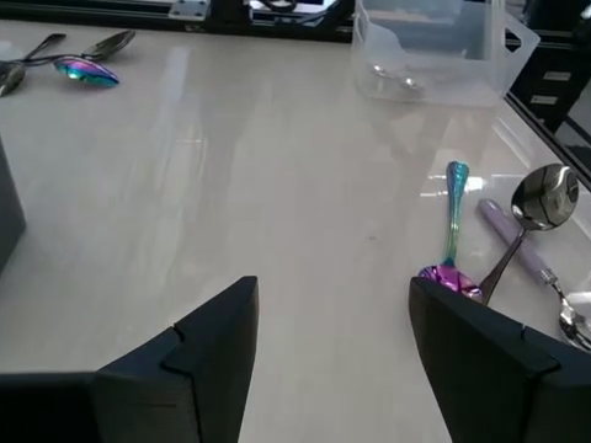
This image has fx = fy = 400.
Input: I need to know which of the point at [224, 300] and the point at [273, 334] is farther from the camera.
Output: point at [273, 334]
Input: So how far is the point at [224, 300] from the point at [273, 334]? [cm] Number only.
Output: 15.5
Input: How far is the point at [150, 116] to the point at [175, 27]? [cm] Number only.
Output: 23.5
